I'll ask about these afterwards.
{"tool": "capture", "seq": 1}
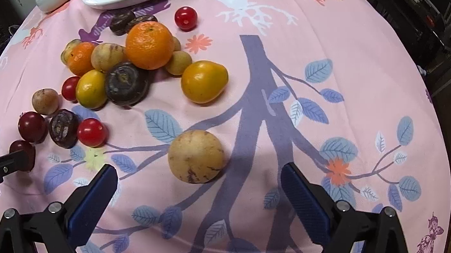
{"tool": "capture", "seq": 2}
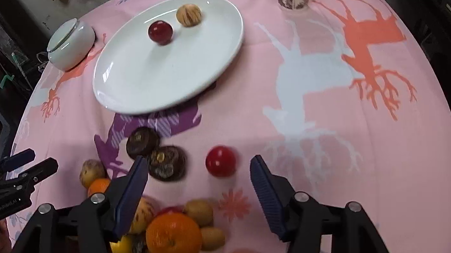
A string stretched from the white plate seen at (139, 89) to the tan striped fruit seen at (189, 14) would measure 5.7 in.
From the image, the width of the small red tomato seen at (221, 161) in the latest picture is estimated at 1.2 in.
